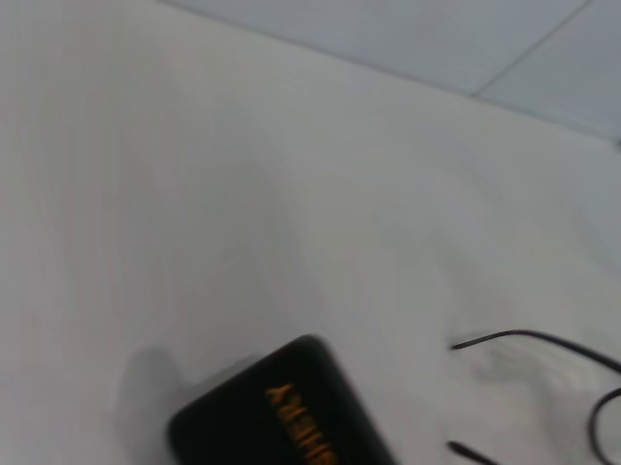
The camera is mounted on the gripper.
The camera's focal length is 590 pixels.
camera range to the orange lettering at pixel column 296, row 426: 21.9 cm.
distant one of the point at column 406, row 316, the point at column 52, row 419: The point at column 406, row 316.
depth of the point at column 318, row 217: 36.9 cm.
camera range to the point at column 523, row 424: 39.0 cm.
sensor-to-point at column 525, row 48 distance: 57.3 cm.
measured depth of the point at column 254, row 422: 22.2 cm.
